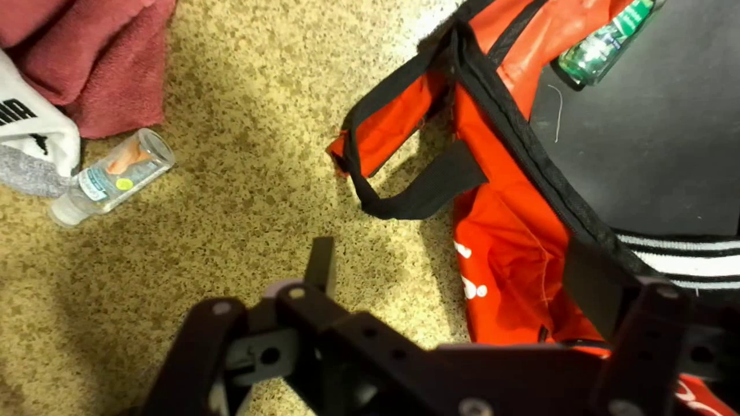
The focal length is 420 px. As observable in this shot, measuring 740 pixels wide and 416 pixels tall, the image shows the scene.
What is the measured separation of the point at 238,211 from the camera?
1.174 feet

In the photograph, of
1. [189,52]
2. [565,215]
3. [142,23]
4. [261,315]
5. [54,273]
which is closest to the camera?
[261,315]

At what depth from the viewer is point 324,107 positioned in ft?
1.13

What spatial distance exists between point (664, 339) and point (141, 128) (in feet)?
1.13

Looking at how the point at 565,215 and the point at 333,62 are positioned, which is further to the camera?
the point at 333,62

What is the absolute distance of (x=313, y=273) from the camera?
0.427ft

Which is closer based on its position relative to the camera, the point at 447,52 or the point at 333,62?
the point at 447,52

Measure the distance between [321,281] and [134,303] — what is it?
315mm

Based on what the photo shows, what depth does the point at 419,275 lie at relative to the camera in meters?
0.38

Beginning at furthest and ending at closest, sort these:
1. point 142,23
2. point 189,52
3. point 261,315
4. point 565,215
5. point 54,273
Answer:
point 54,273 → point 189,52 → point 142,23 → point 565,215 → point 261,315

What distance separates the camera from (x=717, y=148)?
1.189ft

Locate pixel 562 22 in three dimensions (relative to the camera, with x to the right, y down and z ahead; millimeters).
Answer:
(136, -134, 305)

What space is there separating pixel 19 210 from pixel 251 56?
22.8 cm

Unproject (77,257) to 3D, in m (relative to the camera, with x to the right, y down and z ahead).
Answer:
(-0.249, 0.041, 0.358)

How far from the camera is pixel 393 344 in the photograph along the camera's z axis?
8.8 cm

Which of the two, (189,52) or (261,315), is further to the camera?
(189,52)

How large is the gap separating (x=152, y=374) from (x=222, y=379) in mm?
360

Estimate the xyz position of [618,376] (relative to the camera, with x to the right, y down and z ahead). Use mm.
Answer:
(44, 30, 77)

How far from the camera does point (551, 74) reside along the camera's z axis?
0.34 m

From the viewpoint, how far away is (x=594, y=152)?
36.0 centimetres

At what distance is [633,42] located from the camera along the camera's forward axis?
0.34 meters

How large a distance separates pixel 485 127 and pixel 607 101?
5.47 inches

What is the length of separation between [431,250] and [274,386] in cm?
19.2
